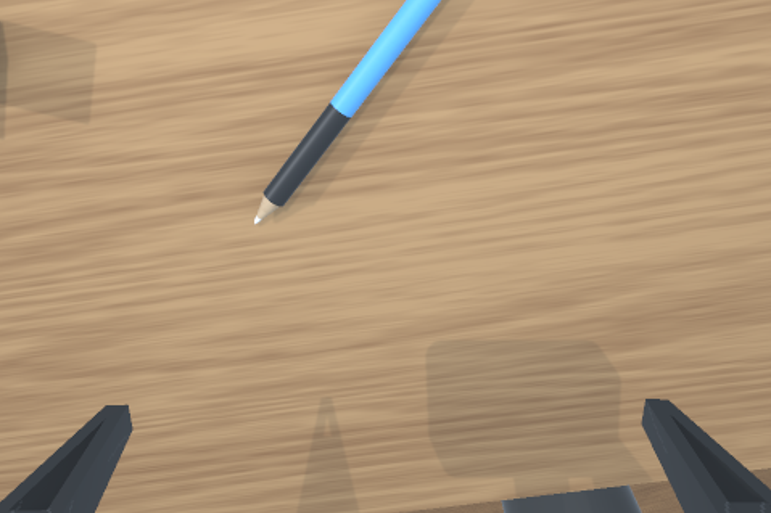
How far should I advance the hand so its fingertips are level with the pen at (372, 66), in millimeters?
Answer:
126 mm
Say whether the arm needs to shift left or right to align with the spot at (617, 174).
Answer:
right
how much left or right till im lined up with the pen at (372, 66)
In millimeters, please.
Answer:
4 mm to the left
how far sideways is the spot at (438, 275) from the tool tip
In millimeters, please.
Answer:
21 mm to the right
